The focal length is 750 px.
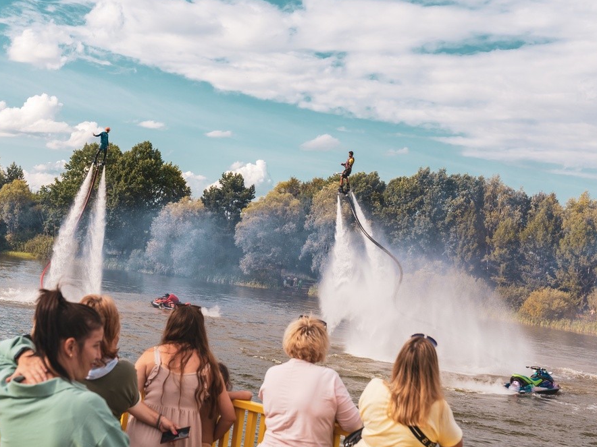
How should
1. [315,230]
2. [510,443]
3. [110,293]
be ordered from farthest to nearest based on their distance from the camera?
1. [315,230]
2. [110,293]
3. [510,443]

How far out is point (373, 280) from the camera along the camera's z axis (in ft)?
135

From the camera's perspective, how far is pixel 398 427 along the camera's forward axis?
4.47 meters

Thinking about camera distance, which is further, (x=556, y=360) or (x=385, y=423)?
(x=556, y=360)

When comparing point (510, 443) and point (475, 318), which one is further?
point (475, 318)

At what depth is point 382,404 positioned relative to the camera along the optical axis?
4526 mm

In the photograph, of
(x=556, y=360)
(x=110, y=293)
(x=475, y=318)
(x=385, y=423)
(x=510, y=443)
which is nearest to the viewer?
(x=385, y=423)

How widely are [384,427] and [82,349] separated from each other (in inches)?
90.8

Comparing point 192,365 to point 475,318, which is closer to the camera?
point 192,365

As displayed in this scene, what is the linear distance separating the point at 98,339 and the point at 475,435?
17.6 m

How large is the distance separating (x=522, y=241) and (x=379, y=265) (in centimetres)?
3868

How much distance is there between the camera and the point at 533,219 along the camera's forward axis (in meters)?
79.3

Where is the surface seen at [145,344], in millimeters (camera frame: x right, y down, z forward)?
(-5330, 4213, 26298)

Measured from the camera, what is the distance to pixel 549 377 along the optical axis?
88.7 ft

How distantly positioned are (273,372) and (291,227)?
74.4 meters

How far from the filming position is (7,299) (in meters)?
34.7

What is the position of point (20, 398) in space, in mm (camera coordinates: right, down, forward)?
(-977, 615, 2657)

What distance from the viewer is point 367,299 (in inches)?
1527

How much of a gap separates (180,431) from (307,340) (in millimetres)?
1009

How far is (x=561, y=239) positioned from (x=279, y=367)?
77113 millimetres

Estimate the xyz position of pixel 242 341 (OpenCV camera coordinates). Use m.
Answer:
(-2.33, 4.89, 31.20)

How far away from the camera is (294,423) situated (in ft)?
16.0

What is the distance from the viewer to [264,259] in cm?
7874
